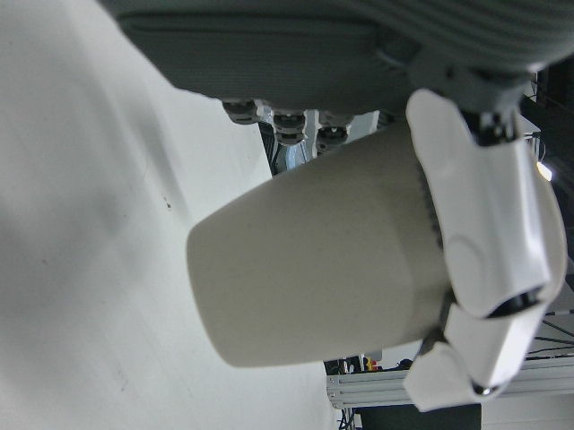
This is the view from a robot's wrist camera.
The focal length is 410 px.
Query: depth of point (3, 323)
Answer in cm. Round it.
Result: around 15 cm
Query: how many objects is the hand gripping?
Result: Just one
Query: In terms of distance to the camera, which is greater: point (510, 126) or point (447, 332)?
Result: point (447, 332)
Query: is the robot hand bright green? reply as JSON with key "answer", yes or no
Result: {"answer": "no"}
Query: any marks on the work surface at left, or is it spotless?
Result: It's mostly plain with a few small dark specks.
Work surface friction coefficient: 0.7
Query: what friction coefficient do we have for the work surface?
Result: 0.7, no unit
